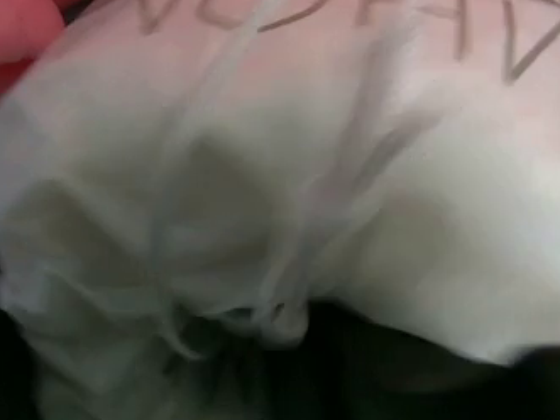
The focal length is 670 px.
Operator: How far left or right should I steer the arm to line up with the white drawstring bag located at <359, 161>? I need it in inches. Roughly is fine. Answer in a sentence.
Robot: The TCP must translate sideways to align with the white drawstring bag located at <359, 161>, by 1 in right.
